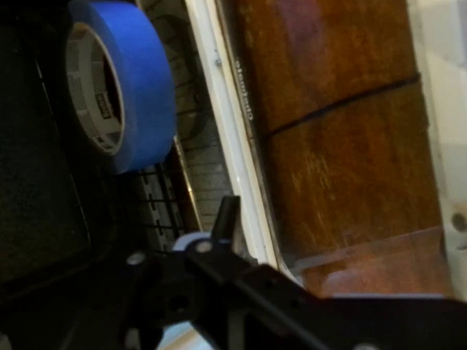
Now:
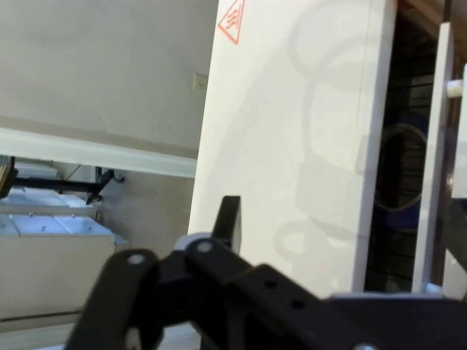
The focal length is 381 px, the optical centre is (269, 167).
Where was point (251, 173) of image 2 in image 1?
out of view
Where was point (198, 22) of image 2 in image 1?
out of view
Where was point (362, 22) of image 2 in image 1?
out of view
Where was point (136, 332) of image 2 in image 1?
on the gripper
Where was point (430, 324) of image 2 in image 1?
on the gripper
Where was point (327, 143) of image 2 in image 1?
out of view
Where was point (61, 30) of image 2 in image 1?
out of view
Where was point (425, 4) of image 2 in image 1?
out of view
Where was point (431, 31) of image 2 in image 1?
out of view
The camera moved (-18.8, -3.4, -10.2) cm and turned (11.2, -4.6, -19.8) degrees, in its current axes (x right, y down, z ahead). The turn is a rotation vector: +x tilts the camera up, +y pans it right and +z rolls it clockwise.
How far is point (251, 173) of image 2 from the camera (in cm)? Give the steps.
In image 1: out of view, so can't triangulate
Estimated depth ≈ 33.0 cm
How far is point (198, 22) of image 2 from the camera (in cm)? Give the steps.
In image 1: out of view, so can't triangulate
Estimated depth ≈ 162.5 cm
